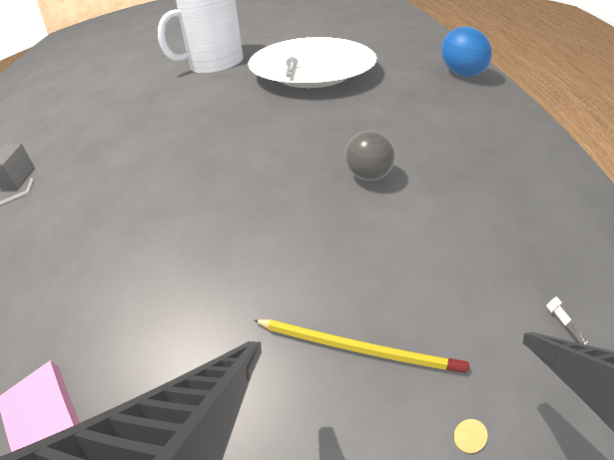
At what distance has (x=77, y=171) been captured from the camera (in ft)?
1.10

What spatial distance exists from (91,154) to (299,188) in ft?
0.80

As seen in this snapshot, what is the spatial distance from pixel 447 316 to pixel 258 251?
0.13 meters

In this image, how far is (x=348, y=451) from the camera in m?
0.16

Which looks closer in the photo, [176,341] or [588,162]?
[176,341]

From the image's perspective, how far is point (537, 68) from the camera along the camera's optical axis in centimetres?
190.3

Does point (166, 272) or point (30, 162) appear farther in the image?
point (30, 162)

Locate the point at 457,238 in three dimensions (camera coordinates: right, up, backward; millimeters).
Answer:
(106, -6, -246)

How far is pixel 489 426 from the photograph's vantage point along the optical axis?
0.522 feet

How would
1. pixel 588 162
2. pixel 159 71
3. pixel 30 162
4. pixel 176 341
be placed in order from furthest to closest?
1. pixel 159 71
2. pixel 30 162
3. pixel 588 162
4. pixel 176 341

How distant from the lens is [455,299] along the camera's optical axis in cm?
21.4

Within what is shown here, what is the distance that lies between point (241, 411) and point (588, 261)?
25.9cm

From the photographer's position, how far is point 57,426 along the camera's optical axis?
15.8 centimetres

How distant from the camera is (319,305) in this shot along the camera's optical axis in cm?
21.9

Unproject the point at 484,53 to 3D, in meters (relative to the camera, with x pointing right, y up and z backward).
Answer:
(0.212, 0.214, -0.377)

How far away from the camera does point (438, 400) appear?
0.17m

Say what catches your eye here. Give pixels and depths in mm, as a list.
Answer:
- bolt (564,318): 188 mm
- hex key (12,198): 314 mm
- pencil (365,346): 192 mm
- plate (312,61): 457 mm
- ball (369,156): 264 mm
- tile (36,407): 165 mm

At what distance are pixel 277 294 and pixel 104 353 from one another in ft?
0.39
